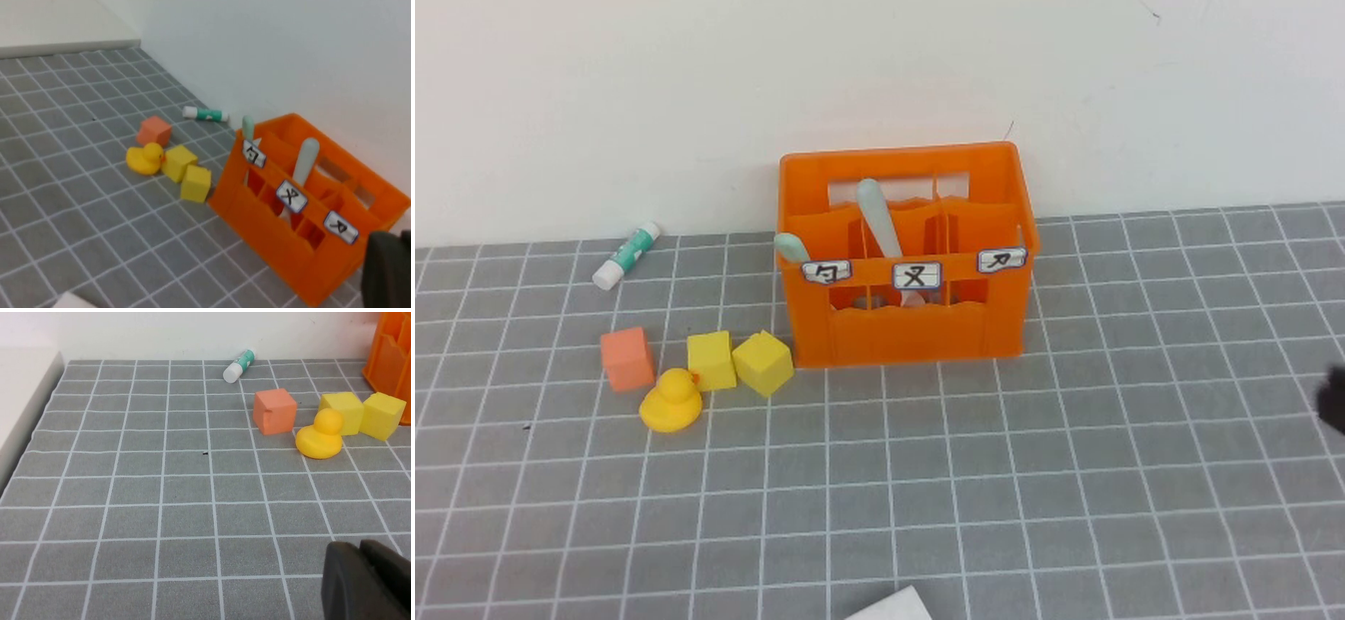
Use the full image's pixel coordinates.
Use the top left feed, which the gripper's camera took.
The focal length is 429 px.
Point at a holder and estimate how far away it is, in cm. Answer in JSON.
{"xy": [283, 240], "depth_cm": 52.2}
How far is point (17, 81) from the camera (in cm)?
69.0
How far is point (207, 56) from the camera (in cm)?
79.6
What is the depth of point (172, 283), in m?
0.479
